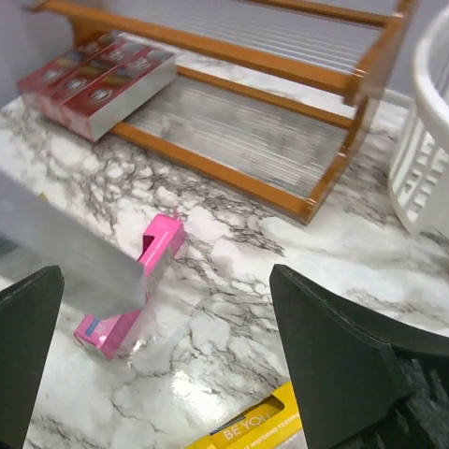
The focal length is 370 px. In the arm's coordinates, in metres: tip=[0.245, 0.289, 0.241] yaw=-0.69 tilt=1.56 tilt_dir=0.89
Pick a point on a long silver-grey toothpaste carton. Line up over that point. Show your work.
Long silver-grey toothpaste carton: pixel (7, 231)
Where the gripper would land: (195, 410)
Gap right in the picture ≈ -0.087 m
Gap up in the picture ≈ 0.041 m
Picture right, in the arm's axes = (cos(yaw), sin(yaw)) = (cos(-0.69), sin(-0.69)) = (0.771, -0.637)
Picture up, in the arm's axes = (-sin(yaw), cos(yaw)) = (0.637, 0.771)
Move = gap right * picture right + gap up * picture up = -0.087 * (0.771, -0.637) + 0.041 * (0.637, 0.771) = (-0.041, 0.087) m
Target = tip + move = (0.245, 0.289) + (-0.041, 0.087) = (0.204, 0.376) m
Distance to move = sqrt((-0.041)^2 + 0.087^2) = 0.096 m
Lined up before the move (within 0.02 m)? 0.096 >= 0.02, so no
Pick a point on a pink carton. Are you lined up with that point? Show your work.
Pink carton: pixel (165, 233)
Where the gripper would land: (195, 410)
Gap right in the picture ≈ -0.026 m
Gap up in the picture ≈ 0.167 m
Picture right, in the arm's axes = (cos(yaw), sin(yaw)) = (cos(-0.69), sin(-0.69)) = (0.771, -0.637)
Picture up, in the arm's axes = (-sin(yaw), cos(yaw)) = (0.637, 0.771)
Move = gap right * picture right + gap up * picture up = -0.026 * (0.771, -0.637) + 0.167 * (0.637, 0.771) = (0.086, 0.145) m
Target = tip + move = (0.245, 0.289) + (0.086, 0.145) = (0.331, 0.434) m
Distance to move = sqrt(0.086^2 + 0.145^2) = 0.169 m
Lined up (within 0.02 m)? 0.169 >= 0.02, so no
